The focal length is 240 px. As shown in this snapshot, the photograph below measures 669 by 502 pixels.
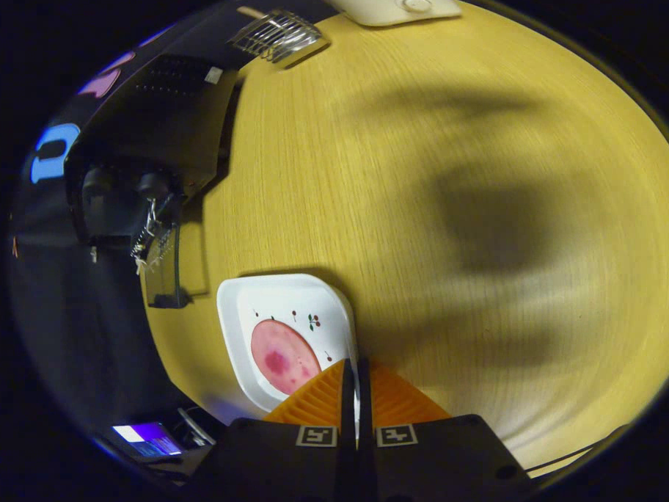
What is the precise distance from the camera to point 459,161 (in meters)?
0.107

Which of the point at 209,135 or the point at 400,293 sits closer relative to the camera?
the point at 400,293

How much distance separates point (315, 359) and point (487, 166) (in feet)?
0.610

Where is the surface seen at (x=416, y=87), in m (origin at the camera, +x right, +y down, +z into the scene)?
(0.050, -0.128, 0.114)

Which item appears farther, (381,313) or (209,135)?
(209,135)

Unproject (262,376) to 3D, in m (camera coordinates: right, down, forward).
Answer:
(-0.078, 0.144, 0.201)

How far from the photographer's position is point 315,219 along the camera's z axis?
16.1 centimetres

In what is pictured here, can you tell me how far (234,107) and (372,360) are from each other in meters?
0.346

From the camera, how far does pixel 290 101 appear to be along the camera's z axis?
0.581 ft

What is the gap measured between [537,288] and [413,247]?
76 mm

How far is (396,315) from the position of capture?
132 mm

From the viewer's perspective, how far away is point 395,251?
0.427 feet

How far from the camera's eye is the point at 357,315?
0.478ft

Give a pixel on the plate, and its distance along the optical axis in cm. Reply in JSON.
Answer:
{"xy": [235, 315], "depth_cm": 20.5}

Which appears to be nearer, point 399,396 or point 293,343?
point 399,396

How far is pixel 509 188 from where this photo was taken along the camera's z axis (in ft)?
0.309

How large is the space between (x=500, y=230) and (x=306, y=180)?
13.3 cm

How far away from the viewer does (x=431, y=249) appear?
0.119m
